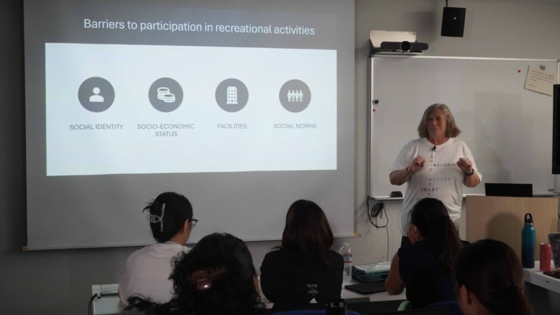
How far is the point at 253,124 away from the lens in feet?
14.7

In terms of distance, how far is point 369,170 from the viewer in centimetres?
485

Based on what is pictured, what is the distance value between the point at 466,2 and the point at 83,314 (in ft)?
14.0

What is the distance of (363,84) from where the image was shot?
4.84m

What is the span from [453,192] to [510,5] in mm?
2197

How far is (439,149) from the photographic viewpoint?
4.03 meters

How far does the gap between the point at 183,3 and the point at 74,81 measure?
40.5 inches

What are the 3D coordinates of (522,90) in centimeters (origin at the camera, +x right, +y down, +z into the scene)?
(224, -62, 514)

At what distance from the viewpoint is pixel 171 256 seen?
246 cm

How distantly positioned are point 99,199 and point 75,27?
1320 millimetres

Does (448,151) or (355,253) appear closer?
(448,151)

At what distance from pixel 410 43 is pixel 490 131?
118cm

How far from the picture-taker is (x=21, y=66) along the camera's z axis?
13.7 ft

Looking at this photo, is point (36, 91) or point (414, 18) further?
point (414, 18)

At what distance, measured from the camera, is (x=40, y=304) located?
14.1 ft

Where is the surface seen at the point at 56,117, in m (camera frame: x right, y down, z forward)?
(-1.68, -0.30, 4.16)

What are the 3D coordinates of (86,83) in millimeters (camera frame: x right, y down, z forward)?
(-1474, -566, 4206)

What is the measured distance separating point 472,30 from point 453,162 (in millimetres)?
1670

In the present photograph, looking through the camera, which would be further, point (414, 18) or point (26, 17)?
point (414, 18)

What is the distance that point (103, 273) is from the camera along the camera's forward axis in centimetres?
439

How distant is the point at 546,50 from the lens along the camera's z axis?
17.2ft
